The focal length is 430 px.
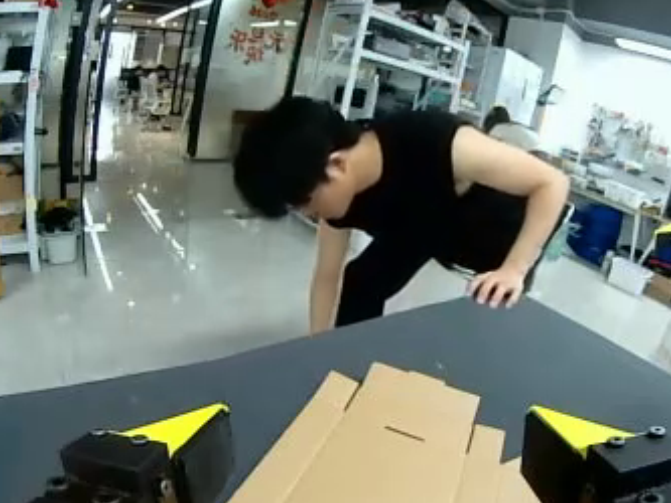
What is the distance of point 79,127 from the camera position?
2062mm

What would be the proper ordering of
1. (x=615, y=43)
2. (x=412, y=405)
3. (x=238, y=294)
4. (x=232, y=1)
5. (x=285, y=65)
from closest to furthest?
(x=412, y=405)
(x=238, y=294)
(x=232, y=1)
(x=285, y=65)
(x=615, y=43)

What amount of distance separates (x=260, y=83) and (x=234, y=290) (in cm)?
200.6

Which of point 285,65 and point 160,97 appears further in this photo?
point 160,97

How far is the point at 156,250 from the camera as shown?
2529mm

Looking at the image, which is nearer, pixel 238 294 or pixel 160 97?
pixel 238 294

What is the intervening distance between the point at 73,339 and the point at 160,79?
381.8 centimetres

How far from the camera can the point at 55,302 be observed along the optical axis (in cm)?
177.1

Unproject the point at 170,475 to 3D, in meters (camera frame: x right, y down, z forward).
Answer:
(-0.036, 0.046, 0.076)

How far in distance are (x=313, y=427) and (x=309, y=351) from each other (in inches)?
5.57

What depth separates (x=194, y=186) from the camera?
4.00m

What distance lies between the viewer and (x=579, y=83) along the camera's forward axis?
423.5 cm

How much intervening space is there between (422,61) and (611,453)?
3.54 metres

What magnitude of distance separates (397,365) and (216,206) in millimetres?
3224

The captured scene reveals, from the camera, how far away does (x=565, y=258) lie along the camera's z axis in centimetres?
389.3

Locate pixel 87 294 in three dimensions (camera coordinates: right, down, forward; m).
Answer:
(-1.273, 0.210, 1.907)

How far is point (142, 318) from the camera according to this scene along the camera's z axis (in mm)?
1827

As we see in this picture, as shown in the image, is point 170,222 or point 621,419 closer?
point 621,419

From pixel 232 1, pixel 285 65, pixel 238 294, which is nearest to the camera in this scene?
pixel 238 294

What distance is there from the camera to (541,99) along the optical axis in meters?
4.02

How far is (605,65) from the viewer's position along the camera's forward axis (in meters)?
3.94

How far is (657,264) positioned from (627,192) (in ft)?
2.67

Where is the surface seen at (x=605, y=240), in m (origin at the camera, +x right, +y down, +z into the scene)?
(2.745, -0.130, 3.730)
